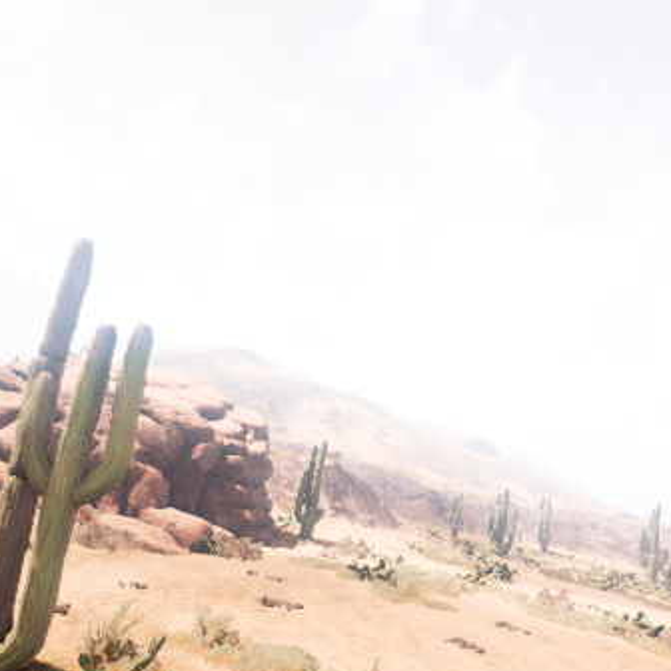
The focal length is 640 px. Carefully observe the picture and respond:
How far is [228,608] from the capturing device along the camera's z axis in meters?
9.10

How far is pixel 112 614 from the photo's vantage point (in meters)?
7.57

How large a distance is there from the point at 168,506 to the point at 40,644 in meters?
12.1

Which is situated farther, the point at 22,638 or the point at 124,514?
the point at 124,514

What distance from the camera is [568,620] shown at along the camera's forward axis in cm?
1442

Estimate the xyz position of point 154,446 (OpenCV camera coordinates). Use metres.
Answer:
(-4.79, 2.98, 16.46)

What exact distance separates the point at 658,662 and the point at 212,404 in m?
13.9

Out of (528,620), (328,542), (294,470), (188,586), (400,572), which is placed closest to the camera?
(188,586)

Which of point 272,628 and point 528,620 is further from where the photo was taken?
point 528,620

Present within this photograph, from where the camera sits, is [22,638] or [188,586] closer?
[22,638]

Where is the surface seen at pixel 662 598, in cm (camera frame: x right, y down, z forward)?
(1374, 1127, 2757)

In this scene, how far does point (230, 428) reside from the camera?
20.1 metres

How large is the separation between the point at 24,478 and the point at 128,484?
10.9 meters

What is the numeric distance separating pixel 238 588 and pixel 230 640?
358 cm

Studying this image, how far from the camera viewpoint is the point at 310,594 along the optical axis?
1166 cm

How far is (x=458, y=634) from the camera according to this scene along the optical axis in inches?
419

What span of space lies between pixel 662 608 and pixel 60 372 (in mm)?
23886

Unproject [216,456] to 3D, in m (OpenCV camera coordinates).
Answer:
(-3.43, 3.52, 17.91)

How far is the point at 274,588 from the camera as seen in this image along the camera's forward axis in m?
11.5

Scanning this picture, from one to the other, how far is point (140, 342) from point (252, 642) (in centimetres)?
411

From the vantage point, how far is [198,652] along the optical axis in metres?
6.90

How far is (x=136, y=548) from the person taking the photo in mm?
12666

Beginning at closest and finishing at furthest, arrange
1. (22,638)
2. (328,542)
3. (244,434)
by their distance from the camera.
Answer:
(22,638) < (244,434) < (328,542)
